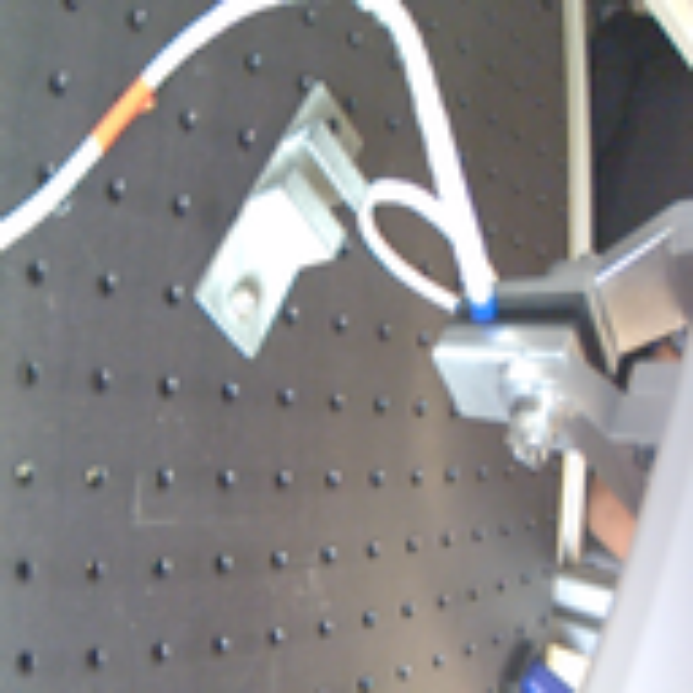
camera proximity the spot at <56, 549> vs the spot at <365, 327>: the spot at <56, 549>
greater camera distance (the spot at <83, 360>, the spot at <305, 533>): the spot at <305, 533>
Distance (the spot at <83, 360>, the spot at <240, 56>): 106mm
lens-to-spot at <257, 598> distance: 217mm
the spot at <360, 127> depth from viewpoint: 248mm
real distance the spot at <257, 598> to the spot at <305, 533>: 29mm
the spot at <240, 56> distance from lens: 213mm
